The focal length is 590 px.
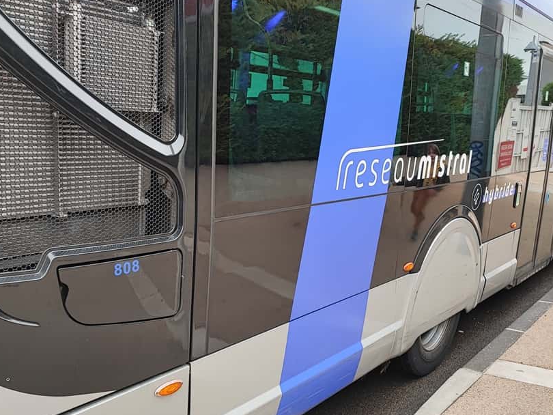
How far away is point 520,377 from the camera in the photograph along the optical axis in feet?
13.8

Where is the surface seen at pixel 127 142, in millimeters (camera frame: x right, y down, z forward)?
(-494, -215, 1950)

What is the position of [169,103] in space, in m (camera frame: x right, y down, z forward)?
(-0.38, -0.36, 2.07)

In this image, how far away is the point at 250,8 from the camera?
233 cm

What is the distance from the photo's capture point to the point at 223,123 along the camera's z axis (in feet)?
7.41

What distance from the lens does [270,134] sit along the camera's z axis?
2486 mm

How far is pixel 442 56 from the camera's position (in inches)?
148

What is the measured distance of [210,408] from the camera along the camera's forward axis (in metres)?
2.38

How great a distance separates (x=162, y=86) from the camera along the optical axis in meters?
2.06

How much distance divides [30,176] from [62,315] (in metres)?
0.44

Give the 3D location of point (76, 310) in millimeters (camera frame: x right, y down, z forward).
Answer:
(-635, 327, 1863)

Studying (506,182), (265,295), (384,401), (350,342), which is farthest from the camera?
(506,182)

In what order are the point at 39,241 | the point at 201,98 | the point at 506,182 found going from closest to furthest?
the point at 39,241 → the point at 201,98 → the point at 506,182

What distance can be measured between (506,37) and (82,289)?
4.06 meters

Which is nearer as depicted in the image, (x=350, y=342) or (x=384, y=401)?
(x=350, y=342)

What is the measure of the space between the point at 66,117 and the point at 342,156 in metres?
1.46

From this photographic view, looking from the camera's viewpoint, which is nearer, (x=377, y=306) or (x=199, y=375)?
(x=199, y=375)

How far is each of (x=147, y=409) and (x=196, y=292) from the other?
17.7 inches

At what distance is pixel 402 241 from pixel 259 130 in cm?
149

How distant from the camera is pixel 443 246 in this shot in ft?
13.4

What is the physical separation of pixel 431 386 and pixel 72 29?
12.0ft

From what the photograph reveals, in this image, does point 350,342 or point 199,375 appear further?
point 350,342

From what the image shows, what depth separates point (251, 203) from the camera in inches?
95.7
